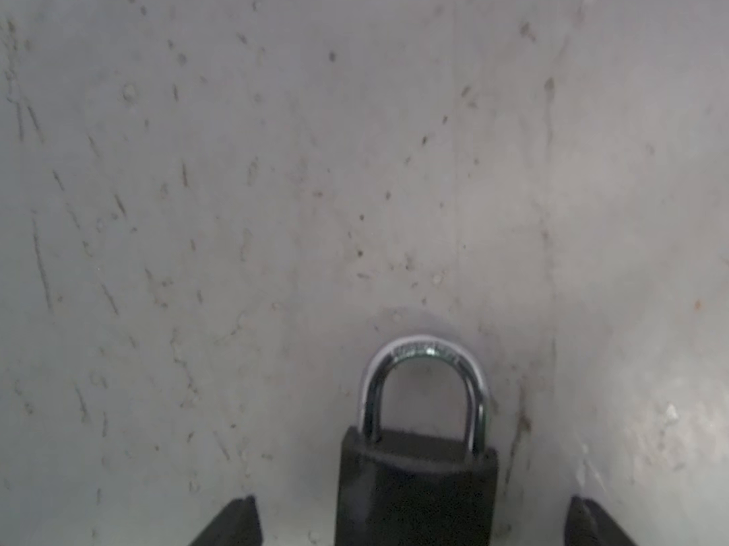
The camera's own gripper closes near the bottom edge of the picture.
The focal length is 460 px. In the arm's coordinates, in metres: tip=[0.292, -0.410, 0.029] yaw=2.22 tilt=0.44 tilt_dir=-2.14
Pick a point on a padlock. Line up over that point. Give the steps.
Padlock: at (418, 485)
Spot straight below the gripper: (414, 532)
Gap right in the picture ≈ 0.002 m
Gap up in the picture ≈ 0.012 m
Picture right, in the arm's axes = (cos(yaw), sin(yaw)) = (cos(2.22), sin(2.22)) = (-0.605, 0.797)
Picture up, in the arm's axes = (-sin(yaw), cos(yaw)) = (-0.797, -0.605)
Move = gap right * picture right + gap up * picture up = 0.002 * (-0.605, 0.797) + 0.012 * (-0.797, -0.605) = (-0.011, -0.006) m
Goal = tip + move = (0.292, -0.410) + (-0.011, -0.006) = (0.281, -0.416) m
Length of the move = sqrt((-0.011)^2 + (-0.006)^2) = 0.013 m
Lined up already (within 0.02 m)? 0.013 < 0.02, so yes
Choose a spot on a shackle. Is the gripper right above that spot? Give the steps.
Shackle: at (409, 347)
Spot straight below the gripper: (414, 532)
Gap right in the picture ≈ -0.002 m
Gap up in the picture ≈ 0.035 m
Picture right, in the arm's axes = (cos(yaw), sin(yaw)) = (cos(2.22), sin(2.22)) = (-0.605, 0.797)
Picture up, in the arm's axes = (-sin(yaw), cos(yaw)) = (-0.797, -0.605)
Move = gap right * picture right + gap up * picture up = -0.002 * (-0.605, 0.797) + 0.035 * (-0.797, -0.605) = (-0.027, -0.023) m
Goal = tip + move = (0.292, -0.410) + (-0.027, -0.023) = (0.265, -0.433) m
Length of the move = sqrt((-0.027)^2 + (-0.023)^2) = 0.035 m
Lined up (within 0.02 m)? 0.035 >= 0.02, so no
